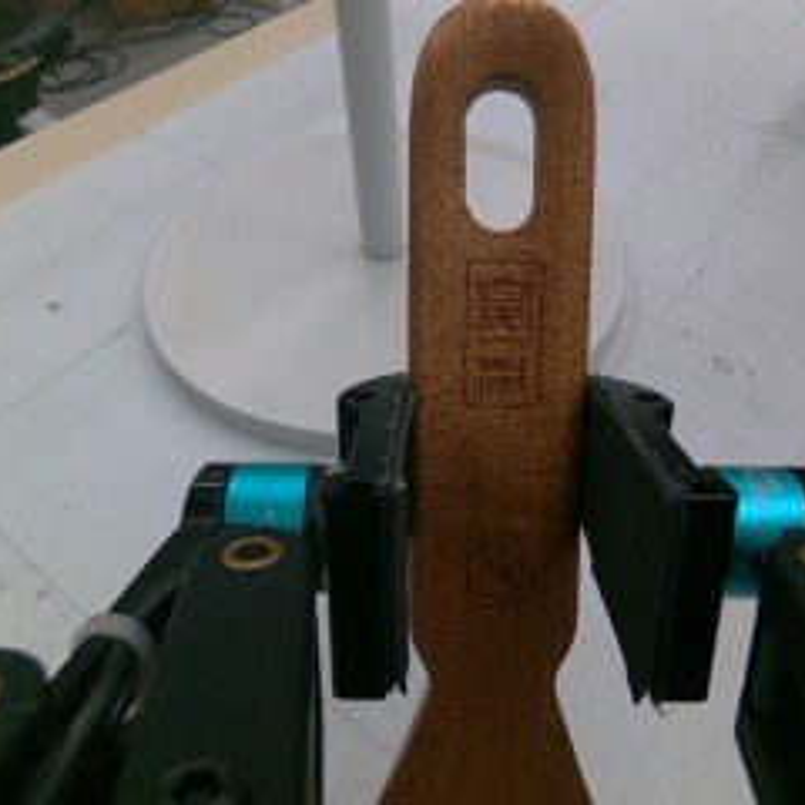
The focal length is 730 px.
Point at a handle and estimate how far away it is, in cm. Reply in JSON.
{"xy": [498, 306], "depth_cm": 9.3}
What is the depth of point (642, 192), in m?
0.36
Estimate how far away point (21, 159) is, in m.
0.42
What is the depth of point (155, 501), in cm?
24.9
